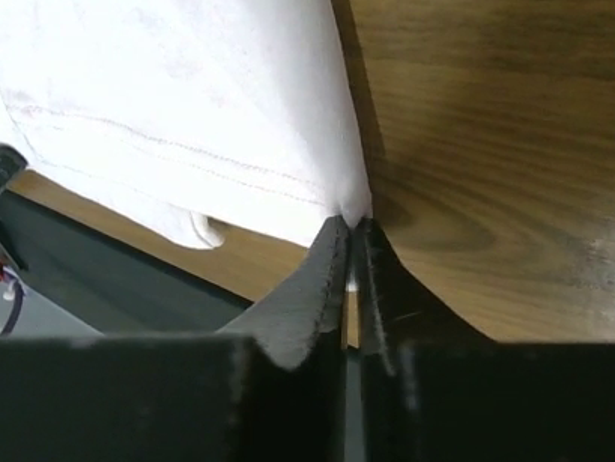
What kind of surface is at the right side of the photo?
It is a brown wooden surface with visible grain.

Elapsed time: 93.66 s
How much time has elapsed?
The elapsed time is 93.66 seconds.

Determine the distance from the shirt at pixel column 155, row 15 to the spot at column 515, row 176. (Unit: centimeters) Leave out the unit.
10.2

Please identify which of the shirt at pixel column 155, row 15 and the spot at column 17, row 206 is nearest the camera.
shirt at pixel column 155, row 15

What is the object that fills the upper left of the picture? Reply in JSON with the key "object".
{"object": "white cloth"}

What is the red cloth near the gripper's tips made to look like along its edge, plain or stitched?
Stitched, but the cloth is white.

